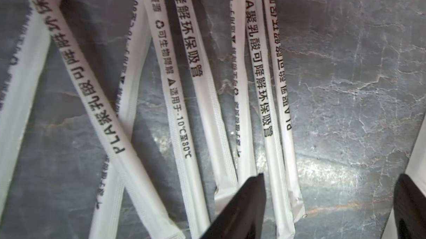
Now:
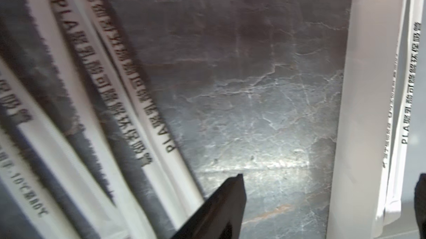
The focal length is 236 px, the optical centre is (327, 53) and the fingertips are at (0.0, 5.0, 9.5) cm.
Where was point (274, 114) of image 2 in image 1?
[368, 119]
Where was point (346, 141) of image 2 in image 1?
[421, 158]
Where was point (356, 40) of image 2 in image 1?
out of view
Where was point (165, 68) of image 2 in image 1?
[299, 57]
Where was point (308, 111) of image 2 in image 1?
[394, 124]
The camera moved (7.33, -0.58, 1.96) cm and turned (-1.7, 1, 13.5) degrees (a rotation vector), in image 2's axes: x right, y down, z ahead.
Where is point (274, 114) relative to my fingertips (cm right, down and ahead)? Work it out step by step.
In image 1: (368, 119)
Lens distortion: small
Without the rotation = (368, 119) rotated by (1.7, -1, -13.5) degrees = (377, 101)
Disparity in x = 377 - 274 = 103 px
Pixels from centre = 377 - 327 = 50 px
Depth = (focal length · move right - pixels from centre · move ahead) / disparity = (236 · 7.33 - 50 · 1.96) / 103 = (1729.88 - 98) / 103 = 1631.88 / 103 = 15.8 cm
Right of the camera ≈ -3.6 cm
Down from the camera ≈ 3.8 cm
Offset = (right, down, depth) - fingertips = (-3.6, 3.8, 15.8) - (0.0, 5.0, 9.5) = (-3.6, -1.2, 6.3) cm
Would closing now pinch that exact spot? no
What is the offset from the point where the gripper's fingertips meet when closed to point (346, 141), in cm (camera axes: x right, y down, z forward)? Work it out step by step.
In image 1: (421, 158)
Lens distortion: small
Without the rotation = (421, 158) rotated by (1.7, -1, -13.5) degrees = (436, 125)
Disparity in x = 436 - 346 = 90 px
Pixels from centre = 436 - 327 = 109 px
Depth = (focal length · move right - pixels from centre · move ahead) / disparity = (236 · 7.33 - 109 · 1.96) / 90 = (1729.88 - 213.64) / 90 = 1516.24 / 90 = 16.8 cm
Right of the camera ≈ 1.3 cm
Down from the camera ≈ 5.9 cm
Offset = (right, down, depth) - fingertips = (1.3, 5.9, 16.8) - (0.0, 5.0, 9.5) = (1.3, 0.9, 7.3) cm
Would closing now pinch that exact spot? no
